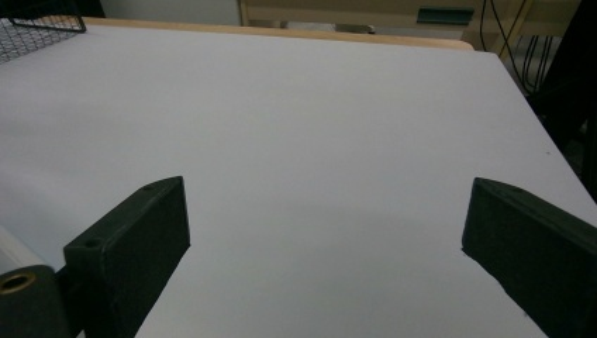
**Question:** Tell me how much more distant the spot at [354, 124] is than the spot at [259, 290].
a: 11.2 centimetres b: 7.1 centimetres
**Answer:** a: 11.2 centimetres

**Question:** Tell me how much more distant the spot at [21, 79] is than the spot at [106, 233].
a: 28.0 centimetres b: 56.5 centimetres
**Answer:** a: 28.0 centimetres

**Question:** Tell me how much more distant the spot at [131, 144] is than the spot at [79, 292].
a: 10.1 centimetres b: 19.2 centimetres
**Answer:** b: 19.2 centimetres

